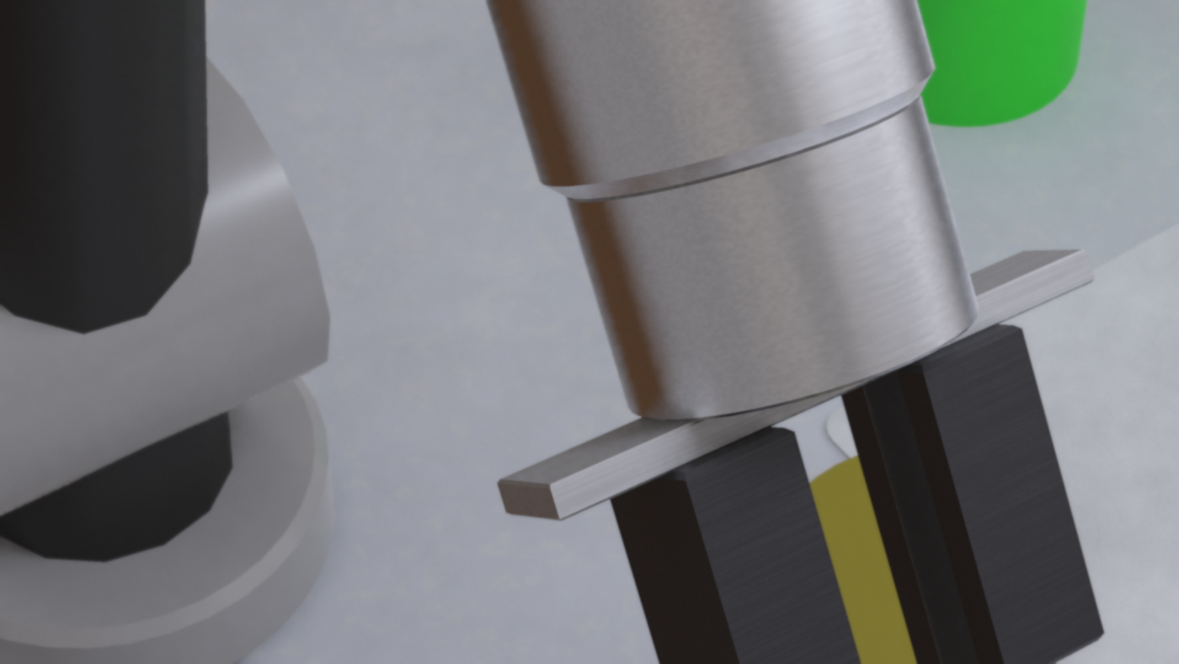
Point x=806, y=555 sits 0.479 m from the camera.
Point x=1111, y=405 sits 0.997 m from the camera.
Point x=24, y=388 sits 0.829 m from the camera.
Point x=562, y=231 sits 1.058 m from the camera.
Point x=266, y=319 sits 0.862 m from the camera.
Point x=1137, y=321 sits 1.023 m from the camera.
